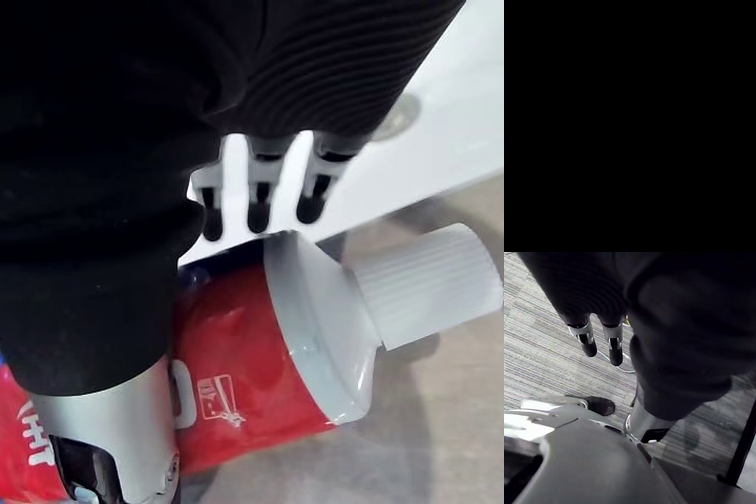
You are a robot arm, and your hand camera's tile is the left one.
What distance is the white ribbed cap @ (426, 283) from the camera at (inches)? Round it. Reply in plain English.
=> Measured from the camera, the white ribbed cap @ (426, 283) is 4 inches away.
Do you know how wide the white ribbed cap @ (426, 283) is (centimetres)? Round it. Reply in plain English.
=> Width-wise, the white ribbed cap @ (426, 283) comes in at 3 centimetres.
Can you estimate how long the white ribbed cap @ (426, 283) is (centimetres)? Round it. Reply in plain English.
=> At its longest, the white ribbed cap @ (426, 283) measures roughly 4 centimetres.
